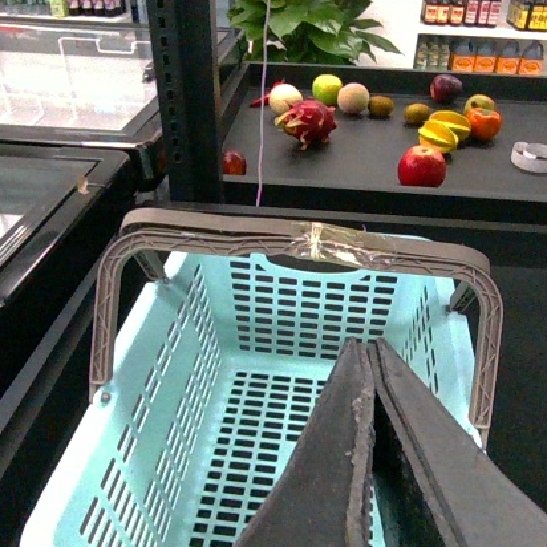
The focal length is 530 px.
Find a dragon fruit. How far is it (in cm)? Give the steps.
Position in the image: (311, 122)
Opposite edges: (294, 106), (328, 139)
Apparent span = √((328 - 294)² + (139 - 106)²) = 47 px
Physical span ≈ 11.2 cm
Distance = focal length · physical span / apparent span = 530 · 11.2 / 47 = 126.3 cm
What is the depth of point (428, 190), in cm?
99.0
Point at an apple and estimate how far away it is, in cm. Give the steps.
Position in the image: (422, 167)
Opposite edges: (399, 164), (446, 167)
Apparent span = √((446 - 399)² + (167 - 164)²) = 47 px
Physical span ≈ 9.6 cm
Distance = focal length · physical span / apparent span = 530 · 9.6 / 47 = 108.3 cm
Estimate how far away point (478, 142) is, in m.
1.345
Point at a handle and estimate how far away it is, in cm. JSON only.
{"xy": [152, 231], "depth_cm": 36.7}
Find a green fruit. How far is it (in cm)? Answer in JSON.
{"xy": [381, 105], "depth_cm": 144.9}
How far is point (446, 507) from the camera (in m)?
0.060
